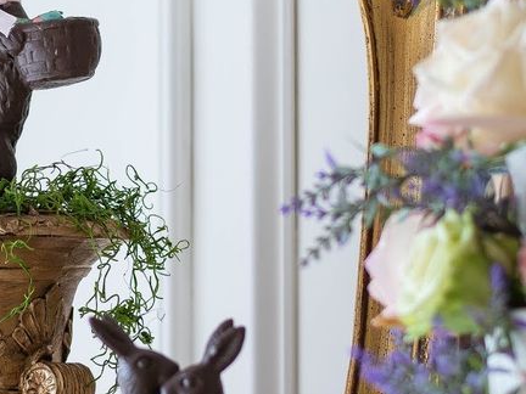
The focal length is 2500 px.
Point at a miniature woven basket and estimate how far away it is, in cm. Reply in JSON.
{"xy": [59, 51], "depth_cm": 162.2}
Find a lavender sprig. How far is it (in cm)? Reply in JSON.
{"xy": [398, 191], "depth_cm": 138.2}
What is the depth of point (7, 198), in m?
1.599
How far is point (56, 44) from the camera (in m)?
1.621
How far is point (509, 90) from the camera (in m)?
1.307
